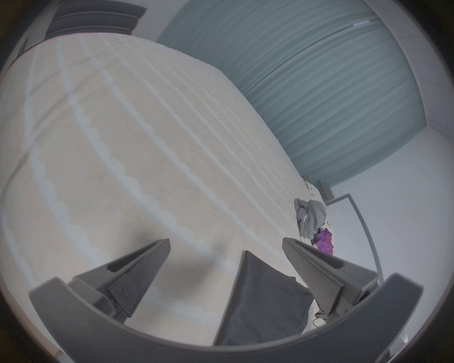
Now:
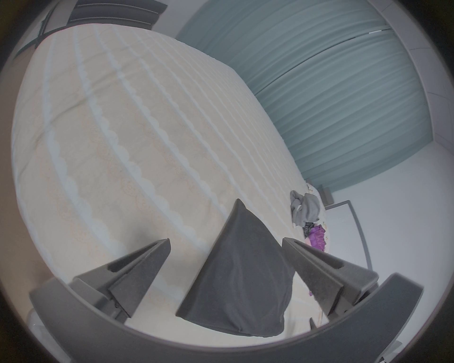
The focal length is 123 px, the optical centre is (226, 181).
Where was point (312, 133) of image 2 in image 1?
[306, 129]
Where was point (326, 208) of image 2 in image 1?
[327, 204]
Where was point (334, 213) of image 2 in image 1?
[335, 209]
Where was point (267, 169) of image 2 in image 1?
[270, 184]
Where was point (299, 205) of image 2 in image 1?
[305, 216]
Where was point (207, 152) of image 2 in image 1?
[201, 192]
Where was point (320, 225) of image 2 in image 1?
[326, 229]
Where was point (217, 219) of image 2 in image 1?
[226, 279]
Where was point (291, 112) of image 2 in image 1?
[284, 110]
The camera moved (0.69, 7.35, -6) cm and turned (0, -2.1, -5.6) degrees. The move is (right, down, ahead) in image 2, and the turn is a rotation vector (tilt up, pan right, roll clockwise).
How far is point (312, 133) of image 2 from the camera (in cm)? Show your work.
Same point in image 1: (306, 129)
Lens distortion: too large to triangulate
Depth ≈ 123.6 cm
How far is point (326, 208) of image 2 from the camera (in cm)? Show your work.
Same point in image 1: (327, 204)
Lens distortion: too large to triangulate
Depth ≈ 127.4 cm
